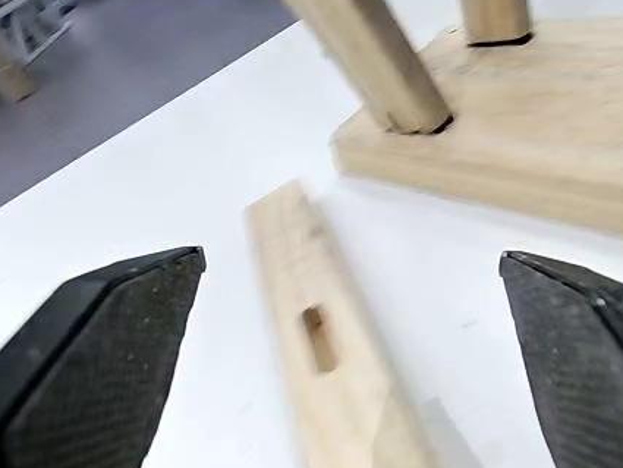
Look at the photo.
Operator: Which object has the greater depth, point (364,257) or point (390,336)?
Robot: Point (364,257).
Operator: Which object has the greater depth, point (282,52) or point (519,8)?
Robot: Point (282,52).
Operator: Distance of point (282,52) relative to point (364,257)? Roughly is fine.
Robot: Roughly 13 inches.
